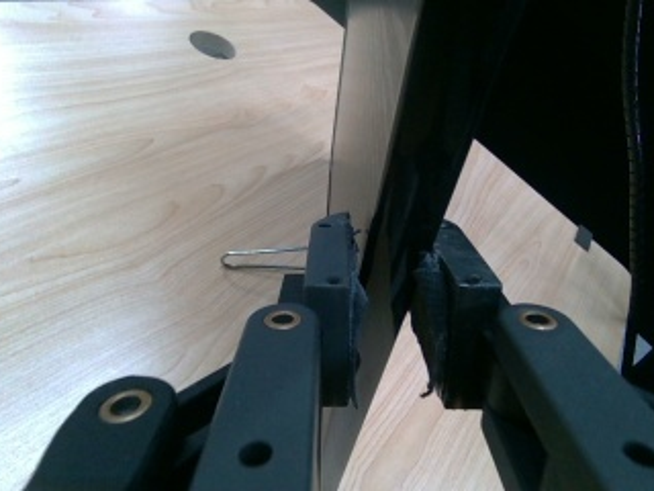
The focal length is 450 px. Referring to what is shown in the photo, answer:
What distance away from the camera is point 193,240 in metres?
0.30

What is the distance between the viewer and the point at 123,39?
0.41 m

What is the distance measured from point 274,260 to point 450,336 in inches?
9.81

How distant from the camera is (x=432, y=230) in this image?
8.5 cm

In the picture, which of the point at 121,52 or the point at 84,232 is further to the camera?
the point at 121,52

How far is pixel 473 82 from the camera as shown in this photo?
0.225 ft

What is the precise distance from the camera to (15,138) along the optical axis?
29.7 cm

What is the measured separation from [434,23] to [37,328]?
0.25 meters

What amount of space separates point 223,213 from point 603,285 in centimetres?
43.0

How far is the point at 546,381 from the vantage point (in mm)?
59

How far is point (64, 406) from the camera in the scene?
21.6 cm

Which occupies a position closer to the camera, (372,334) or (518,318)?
(518,318)

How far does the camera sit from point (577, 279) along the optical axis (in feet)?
1.57

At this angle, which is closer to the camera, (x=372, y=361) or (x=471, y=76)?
(x=471, y=76)

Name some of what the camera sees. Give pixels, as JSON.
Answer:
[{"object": "board", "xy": [368, 131]}, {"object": "thin wire clip", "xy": [256, 254]}]

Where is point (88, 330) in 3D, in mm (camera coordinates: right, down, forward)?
(-128, 46, 242)

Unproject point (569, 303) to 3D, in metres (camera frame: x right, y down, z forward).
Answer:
(0.247, 0.059, 0.444)

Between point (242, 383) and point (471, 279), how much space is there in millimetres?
45
